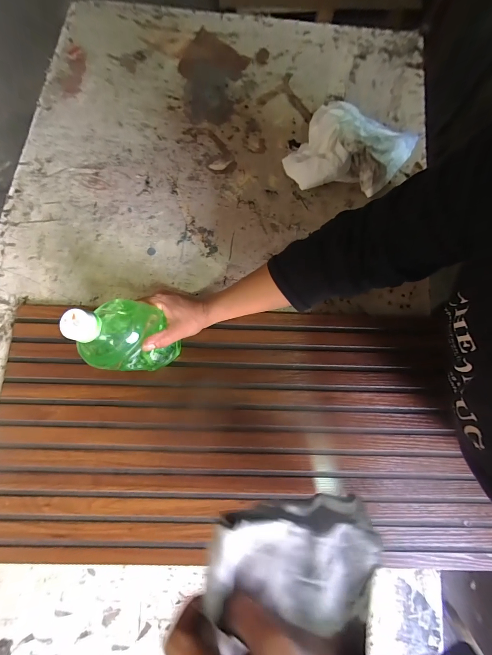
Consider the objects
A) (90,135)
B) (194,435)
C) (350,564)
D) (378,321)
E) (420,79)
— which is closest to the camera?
(350,564)

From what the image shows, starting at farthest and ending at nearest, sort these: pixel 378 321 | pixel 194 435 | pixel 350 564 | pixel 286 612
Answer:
pixel 378 321, pixel 194 435, pixel 350 564, pixel 286 612

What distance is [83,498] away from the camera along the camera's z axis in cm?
40.9

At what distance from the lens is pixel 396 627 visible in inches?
15.51

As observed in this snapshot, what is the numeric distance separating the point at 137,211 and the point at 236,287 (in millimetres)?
274

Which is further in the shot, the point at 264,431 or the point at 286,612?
the point at 264,431

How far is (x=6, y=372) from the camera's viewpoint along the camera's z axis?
440 millimetres

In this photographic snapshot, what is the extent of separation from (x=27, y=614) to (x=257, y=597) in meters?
0.398

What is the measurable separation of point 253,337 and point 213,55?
2.137ft

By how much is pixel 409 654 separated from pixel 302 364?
0.419 m

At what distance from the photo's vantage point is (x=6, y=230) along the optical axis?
509mm

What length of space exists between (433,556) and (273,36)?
1042 mm

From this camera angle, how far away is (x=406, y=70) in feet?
2.093

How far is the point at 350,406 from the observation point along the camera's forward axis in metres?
0.447

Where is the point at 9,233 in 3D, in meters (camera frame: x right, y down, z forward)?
(-0.427, -0.171, 0.510)

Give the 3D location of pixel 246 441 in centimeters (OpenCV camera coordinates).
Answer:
(0.0, 17.4, 43.1)

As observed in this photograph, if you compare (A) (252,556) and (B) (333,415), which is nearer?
(A) (252,556)

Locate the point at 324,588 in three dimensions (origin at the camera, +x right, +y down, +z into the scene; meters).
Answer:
(0.067, 0.221, 0.239)

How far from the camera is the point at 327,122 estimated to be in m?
0.512

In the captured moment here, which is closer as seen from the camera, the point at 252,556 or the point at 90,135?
the point at 252,556

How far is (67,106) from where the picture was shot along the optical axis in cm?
57.4

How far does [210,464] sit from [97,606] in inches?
9.54

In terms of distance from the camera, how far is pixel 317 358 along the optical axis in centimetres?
46.1
